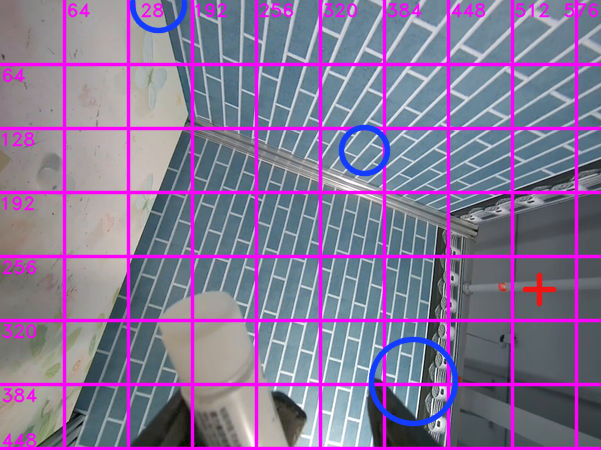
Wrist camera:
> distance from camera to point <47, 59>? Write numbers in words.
Twenty-five centimetres.
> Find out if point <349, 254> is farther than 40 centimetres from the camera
Yes.
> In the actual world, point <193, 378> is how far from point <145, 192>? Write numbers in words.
Fifty-seven centimetres.
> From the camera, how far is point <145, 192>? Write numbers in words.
Fifty-three centimetres.
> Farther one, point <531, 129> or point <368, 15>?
Point <531, 129>.
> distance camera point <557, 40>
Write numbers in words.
Thirty-nine centimetres.
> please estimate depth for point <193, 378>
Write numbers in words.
Six centimetres.
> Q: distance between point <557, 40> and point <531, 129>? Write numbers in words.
Sixteen centimetres.
